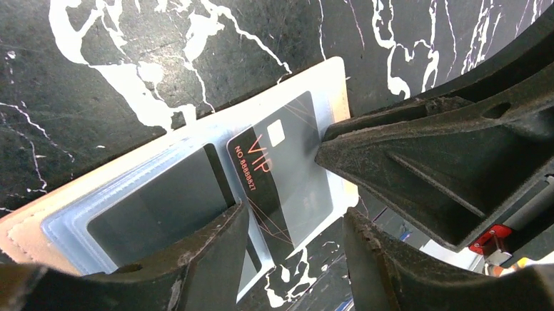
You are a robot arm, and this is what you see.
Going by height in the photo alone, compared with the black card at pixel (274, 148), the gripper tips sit lower.
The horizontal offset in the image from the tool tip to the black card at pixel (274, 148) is 0.9 centimetres to the left.
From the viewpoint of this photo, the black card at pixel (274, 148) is 14.9 centimetres away.
